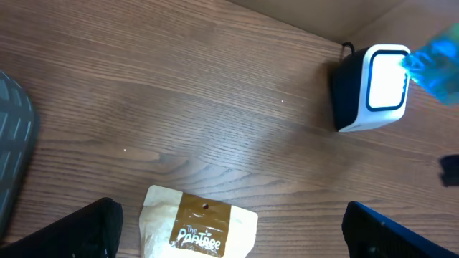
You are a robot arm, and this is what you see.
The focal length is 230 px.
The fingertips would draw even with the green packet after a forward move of 184 mm.
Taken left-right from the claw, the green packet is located 224 mm right.
